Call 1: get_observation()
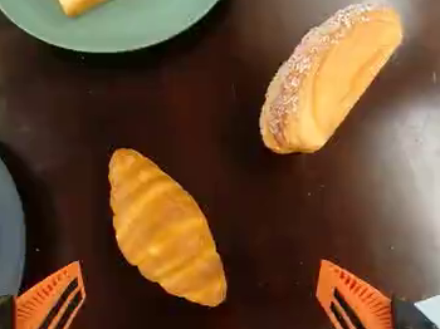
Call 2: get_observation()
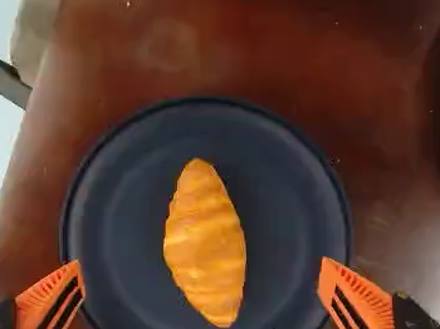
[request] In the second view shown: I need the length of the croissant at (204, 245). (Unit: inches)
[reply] 5.1 inches
